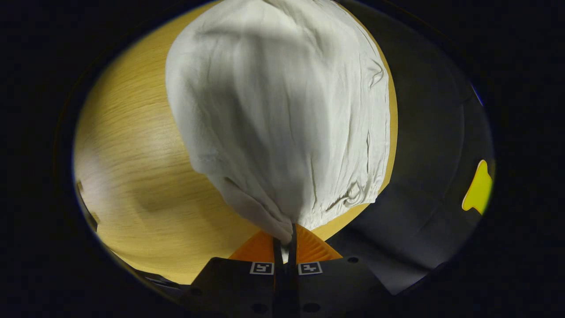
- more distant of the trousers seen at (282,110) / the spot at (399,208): spot at (399,208)
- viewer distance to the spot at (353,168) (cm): 17.7
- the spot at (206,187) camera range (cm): 10.0
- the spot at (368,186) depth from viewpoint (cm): 21.9
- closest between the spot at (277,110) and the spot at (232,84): spot at (232,84)
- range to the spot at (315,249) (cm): 8.4
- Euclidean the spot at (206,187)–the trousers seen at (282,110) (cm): 9.4
